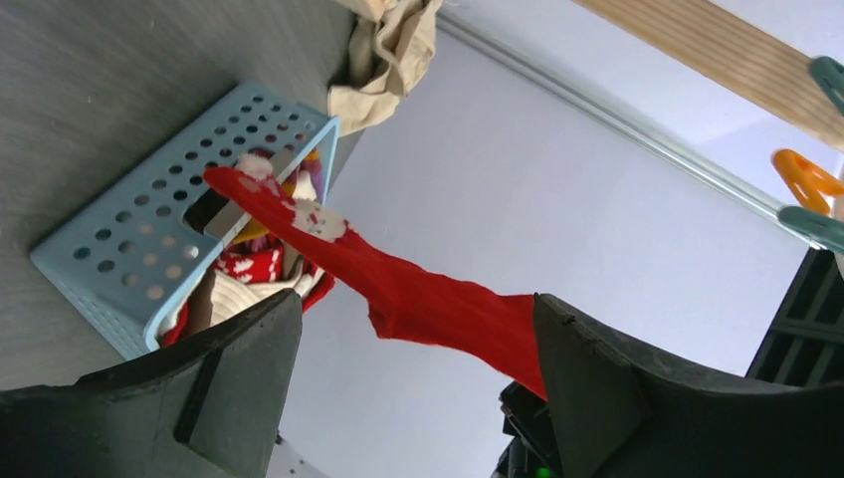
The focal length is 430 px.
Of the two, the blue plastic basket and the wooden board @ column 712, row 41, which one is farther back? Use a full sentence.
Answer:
Given the blue plastic basket and the wooden board @ column 712, row 41, the farther one from the lens is the wooden board.
